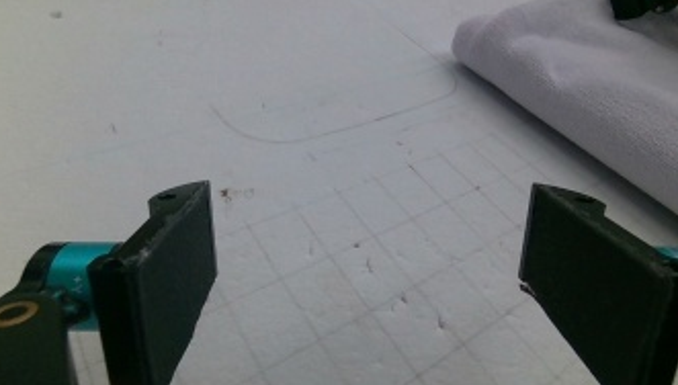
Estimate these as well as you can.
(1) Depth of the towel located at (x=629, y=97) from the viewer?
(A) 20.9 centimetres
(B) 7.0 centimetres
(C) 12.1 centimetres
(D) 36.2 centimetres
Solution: (A) 20.9 centimetres
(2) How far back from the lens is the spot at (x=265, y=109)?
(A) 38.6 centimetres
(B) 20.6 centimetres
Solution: (B) 20.6 centimetres
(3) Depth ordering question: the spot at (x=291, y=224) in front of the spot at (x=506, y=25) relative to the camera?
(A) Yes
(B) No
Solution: (A) Yes
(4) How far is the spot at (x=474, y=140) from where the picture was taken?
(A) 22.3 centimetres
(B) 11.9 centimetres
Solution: (A) 22.3 centimetres
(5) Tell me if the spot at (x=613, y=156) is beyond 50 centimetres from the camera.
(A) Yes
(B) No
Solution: (B) No
